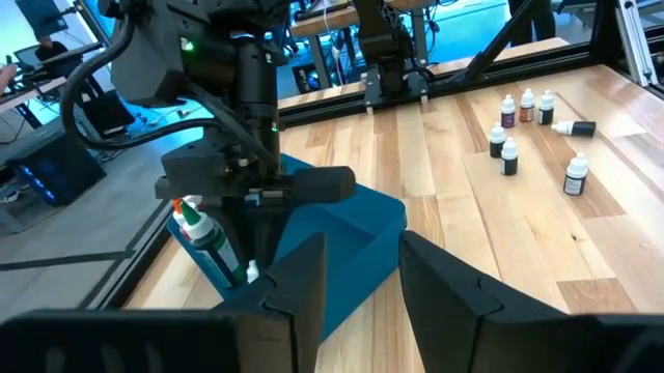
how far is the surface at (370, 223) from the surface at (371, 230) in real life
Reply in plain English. My estimate is 0.011 meters.
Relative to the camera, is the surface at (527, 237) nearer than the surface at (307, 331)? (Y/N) N
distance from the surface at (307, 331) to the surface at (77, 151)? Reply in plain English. Around 3.770 meters, point to point.
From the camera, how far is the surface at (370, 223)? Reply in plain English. I'd estimate 0.398 meters.
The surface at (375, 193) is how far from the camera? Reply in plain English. 0.362 meters.
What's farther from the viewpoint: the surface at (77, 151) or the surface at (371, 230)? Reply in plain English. The surface at (77, 151) lies farther out.
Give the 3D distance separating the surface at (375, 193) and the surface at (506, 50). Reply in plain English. About 0.570 meters.
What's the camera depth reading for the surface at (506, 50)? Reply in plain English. Looks like 0.716 meters.
